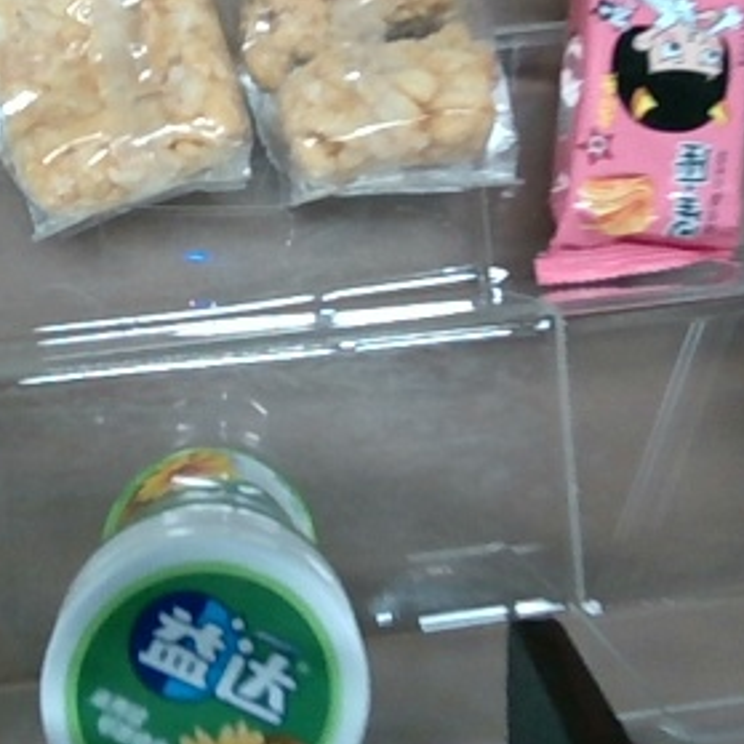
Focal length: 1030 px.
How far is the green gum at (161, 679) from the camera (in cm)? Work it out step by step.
True size ≈ 5.5 cm
Edges: (46, 735), (346, 589)
Size in pixels = √((346 − 46)² + (735 − 589)²) = 334 px
Depth = focal length × true size / size in pixels = 1030 × 5.5 / 334 = 17.0 cm
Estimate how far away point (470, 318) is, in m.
0.34
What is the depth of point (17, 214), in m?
0.33
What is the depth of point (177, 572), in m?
0.17
